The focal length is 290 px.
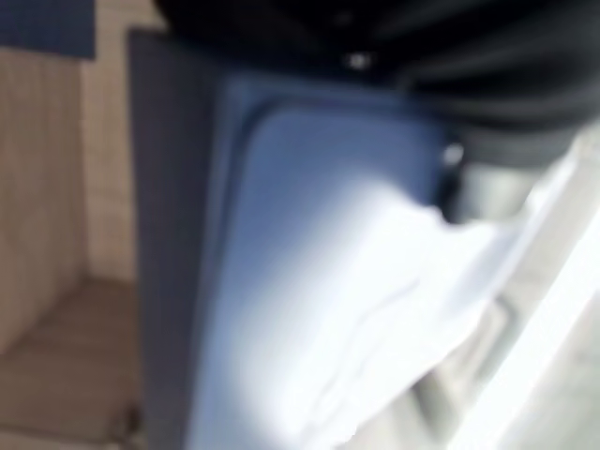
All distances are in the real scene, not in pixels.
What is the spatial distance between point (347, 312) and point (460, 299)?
4.8cm

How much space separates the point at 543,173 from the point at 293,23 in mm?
62

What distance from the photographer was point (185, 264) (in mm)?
76

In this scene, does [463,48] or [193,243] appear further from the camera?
[193,243]

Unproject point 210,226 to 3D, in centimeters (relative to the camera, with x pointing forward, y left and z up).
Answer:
(6.4, 2.1, 0.3)

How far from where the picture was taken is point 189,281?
0.077 m

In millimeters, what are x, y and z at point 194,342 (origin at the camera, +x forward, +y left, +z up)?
(82, 31, -28)

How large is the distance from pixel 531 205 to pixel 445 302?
43 millimetres

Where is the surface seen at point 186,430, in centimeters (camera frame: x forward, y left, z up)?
(10.1, 4.1, -6.5)

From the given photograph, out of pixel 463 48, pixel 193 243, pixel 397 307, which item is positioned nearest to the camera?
pixel 463 48

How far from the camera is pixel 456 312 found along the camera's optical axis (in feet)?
0.382

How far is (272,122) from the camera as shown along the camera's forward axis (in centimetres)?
5.3

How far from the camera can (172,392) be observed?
0.337 ft

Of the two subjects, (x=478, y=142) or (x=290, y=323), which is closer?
(x=478, y=142)

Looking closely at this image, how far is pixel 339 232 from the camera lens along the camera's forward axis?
0.226 feet

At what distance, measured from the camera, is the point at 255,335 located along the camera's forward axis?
0.083 m

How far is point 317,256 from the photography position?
73 mm

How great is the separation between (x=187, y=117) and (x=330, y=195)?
34mm

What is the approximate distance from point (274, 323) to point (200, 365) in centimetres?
2.4

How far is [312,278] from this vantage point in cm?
8.0

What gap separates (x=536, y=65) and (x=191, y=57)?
2.27 inches

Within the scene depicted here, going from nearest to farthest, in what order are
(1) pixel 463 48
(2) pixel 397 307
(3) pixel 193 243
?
1. (1) pixel 463 48
2. (3) pixel 193 243
3. (2) pixel 397 307

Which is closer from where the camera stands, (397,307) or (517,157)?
(517,157)
